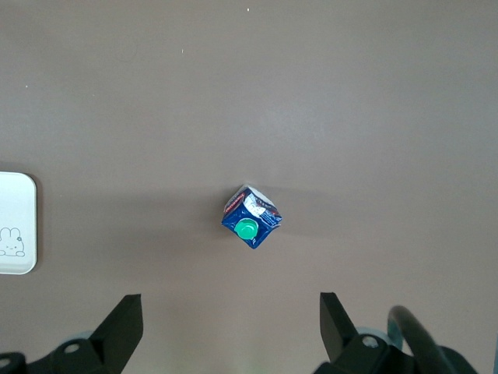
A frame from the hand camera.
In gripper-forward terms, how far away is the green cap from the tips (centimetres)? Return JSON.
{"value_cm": 27.2}

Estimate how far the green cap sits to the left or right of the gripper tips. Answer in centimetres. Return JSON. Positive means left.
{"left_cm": -0.7}

